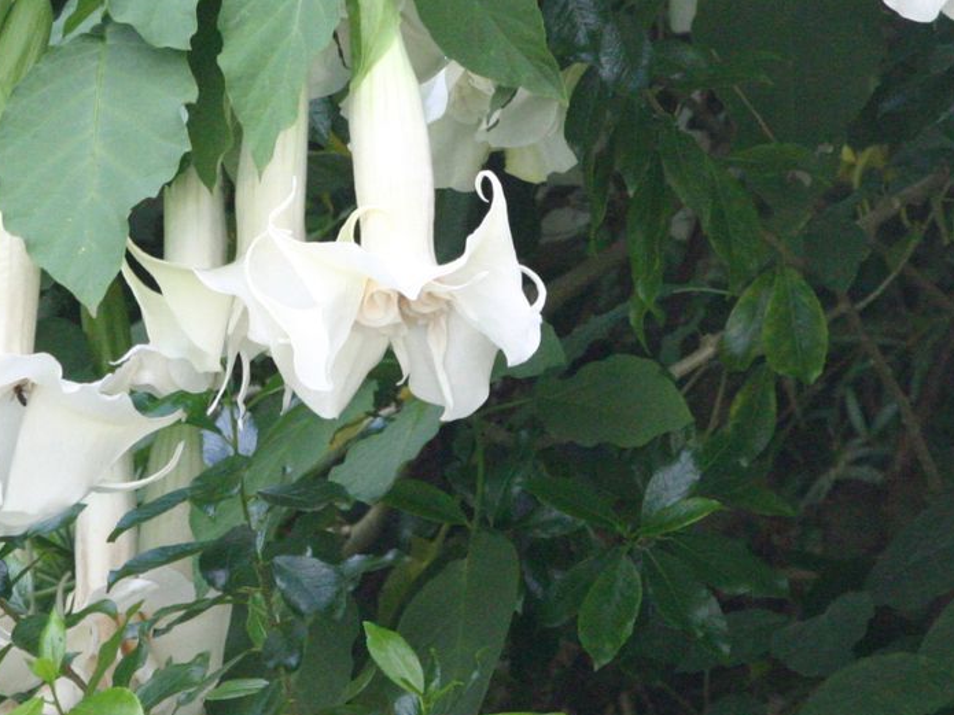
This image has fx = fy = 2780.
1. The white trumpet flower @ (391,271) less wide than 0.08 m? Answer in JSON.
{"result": false}
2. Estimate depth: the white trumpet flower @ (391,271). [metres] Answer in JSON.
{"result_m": 1.27}
